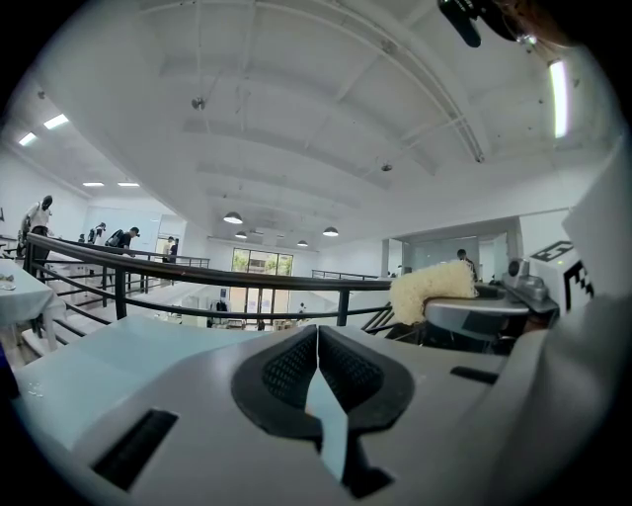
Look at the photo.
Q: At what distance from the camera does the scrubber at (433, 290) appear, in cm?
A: ~12.5 centimeters
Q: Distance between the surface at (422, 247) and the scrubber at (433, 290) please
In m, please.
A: ~6.682 meters
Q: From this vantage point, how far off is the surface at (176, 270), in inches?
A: ~23.9 inches
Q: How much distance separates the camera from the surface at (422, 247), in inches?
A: ~208.8 inches
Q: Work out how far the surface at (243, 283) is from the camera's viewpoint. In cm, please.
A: ~75.8 centimeters
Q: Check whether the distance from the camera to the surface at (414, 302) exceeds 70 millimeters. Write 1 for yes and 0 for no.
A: 1
